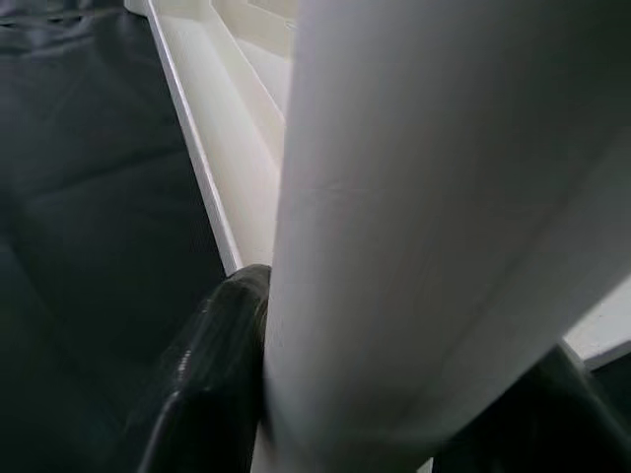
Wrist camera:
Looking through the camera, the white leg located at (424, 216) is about 0.053 m away.
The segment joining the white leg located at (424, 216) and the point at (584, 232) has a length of 0.021 m.
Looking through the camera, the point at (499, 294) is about 0.057 m away.
